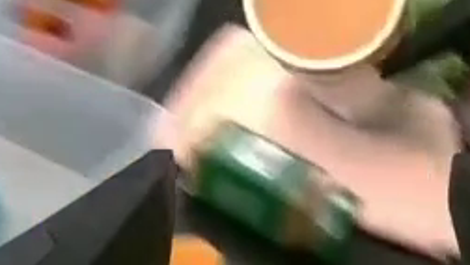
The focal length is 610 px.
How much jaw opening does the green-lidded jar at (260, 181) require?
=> I'd estimate 5.2 cm.
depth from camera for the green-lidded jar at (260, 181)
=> 36.3 cm.
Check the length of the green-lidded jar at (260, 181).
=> Maybe 10.6 cm.
